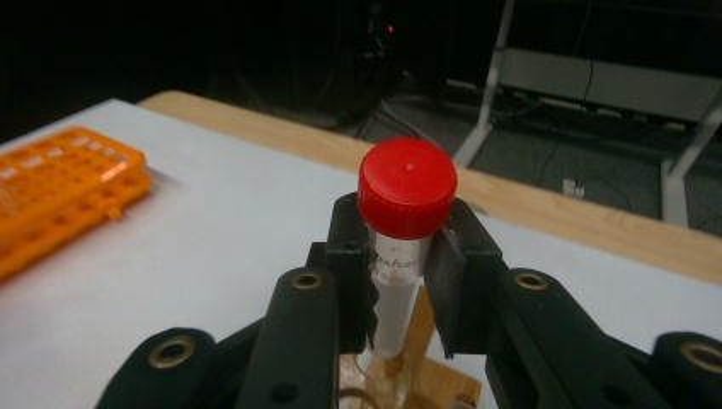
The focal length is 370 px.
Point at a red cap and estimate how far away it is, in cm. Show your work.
Position in the image: (407, 174)
Edges: (401, 237), (411, 138)
Size in pixels = sqrt((411 - 401)^2 + (237 - 138)^2) = 100 px
Actual size ≈ 1.9 cm
Depth = focal length * actual size / size in pixels = 370 * 1.9 / 100 = 7.0 cm
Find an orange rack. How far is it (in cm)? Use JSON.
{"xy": [74, 176], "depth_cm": 33.4}
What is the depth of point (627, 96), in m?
1.38
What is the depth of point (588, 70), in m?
1.39
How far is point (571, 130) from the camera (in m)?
1.75
